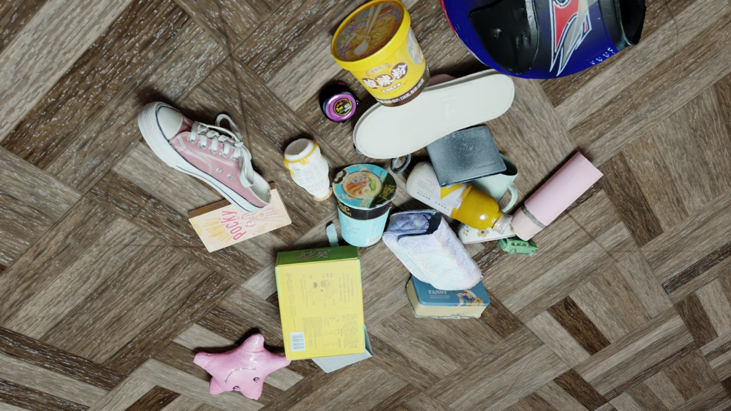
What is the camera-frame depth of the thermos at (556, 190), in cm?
105.1
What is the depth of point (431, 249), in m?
0.971
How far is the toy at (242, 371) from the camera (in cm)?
113.2
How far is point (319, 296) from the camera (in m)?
0.974
